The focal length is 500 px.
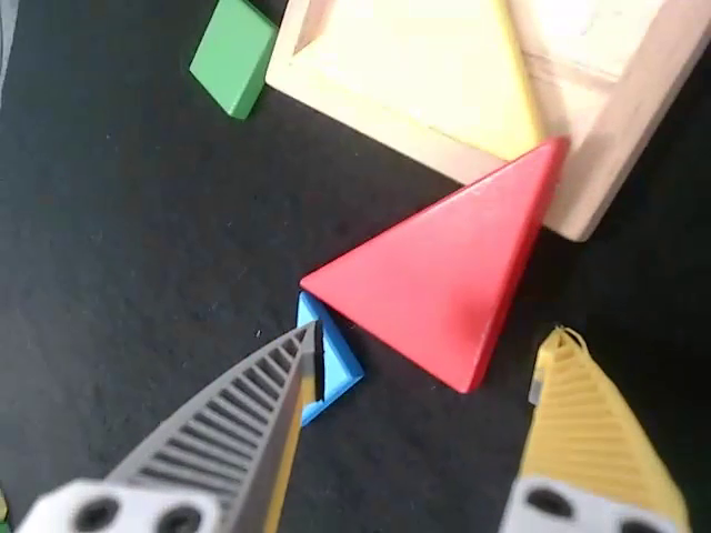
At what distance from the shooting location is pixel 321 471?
172 mm

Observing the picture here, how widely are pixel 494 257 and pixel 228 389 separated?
0.066 m

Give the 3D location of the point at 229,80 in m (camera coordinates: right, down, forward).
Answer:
(-0.043, -0.067, 0.189)

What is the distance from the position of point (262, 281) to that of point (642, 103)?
0.429ft

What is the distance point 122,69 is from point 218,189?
0.101m

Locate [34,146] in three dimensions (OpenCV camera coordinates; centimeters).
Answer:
(-19.9, -7.4, 32.8)

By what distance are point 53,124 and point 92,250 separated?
0.298ft

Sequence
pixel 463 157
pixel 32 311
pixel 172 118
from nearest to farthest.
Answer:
pixel 463 157, pixel 172 118, pixel 32 311

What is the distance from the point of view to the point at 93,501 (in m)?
0.072

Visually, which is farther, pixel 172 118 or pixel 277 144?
pixel 172 118

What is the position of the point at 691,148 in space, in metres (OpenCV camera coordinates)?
(0.073, -0.024, 0.106)

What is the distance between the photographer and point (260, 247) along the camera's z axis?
0.190 metres

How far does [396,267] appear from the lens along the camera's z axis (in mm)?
135

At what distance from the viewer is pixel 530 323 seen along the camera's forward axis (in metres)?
0.127

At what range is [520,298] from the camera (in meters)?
0.129

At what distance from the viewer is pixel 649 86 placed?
10.7cm

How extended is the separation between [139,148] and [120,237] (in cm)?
4.7

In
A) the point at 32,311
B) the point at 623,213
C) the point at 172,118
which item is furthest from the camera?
the point at 32,311

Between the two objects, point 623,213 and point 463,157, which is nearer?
point 623,213

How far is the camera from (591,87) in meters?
0.116

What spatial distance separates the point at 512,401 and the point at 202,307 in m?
0.134

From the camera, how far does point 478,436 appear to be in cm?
13.6

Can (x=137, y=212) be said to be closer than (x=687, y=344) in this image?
No
